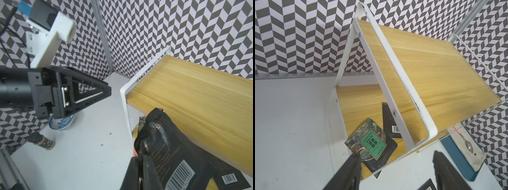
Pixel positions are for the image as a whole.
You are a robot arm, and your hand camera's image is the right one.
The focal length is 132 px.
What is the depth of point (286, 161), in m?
0.32
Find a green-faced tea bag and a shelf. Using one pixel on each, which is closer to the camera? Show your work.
Green-faced tea bag: at (371, 142), depth ≈ 27.0 cm
Shelf: at (436, 76), depth ≈ 22.3 cm
Comparison: 22.3 < 27.0
Closer to the camera: shelf
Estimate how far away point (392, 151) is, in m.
0.28
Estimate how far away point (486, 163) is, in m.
0.69
